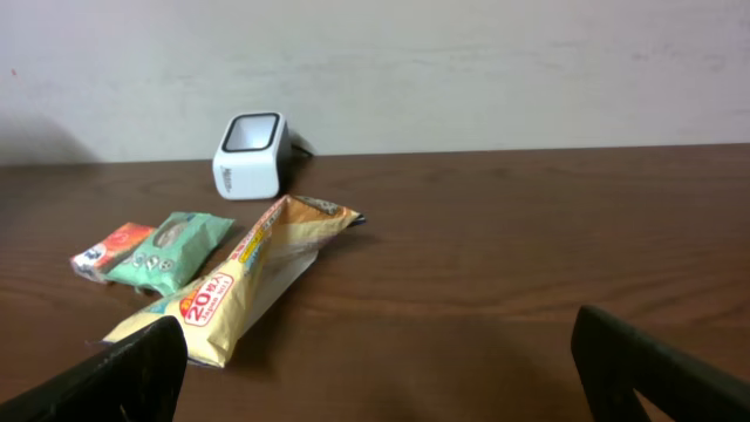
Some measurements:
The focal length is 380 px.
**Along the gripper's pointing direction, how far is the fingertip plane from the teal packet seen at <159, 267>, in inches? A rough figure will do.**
9 inches.

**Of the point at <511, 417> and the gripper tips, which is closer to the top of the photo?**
The gripper tips.

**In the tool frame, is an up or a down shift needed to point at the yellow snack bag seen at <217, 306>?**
Down.

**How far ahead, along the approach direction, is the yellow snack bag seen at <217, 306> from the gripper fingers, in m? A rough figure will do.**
0.13 meters.

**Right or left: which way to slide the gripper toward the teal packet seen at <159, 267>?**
Left.

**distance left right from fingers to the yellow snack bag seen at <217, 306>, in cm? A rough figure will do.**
Left by 10 centimeters.

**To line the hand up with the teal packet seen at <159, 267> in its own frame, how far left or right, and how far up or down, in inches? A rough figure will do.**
Left by 8 inches; down by 5 inches.

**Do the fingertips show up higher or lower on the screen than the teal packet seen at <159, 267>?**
Lower.

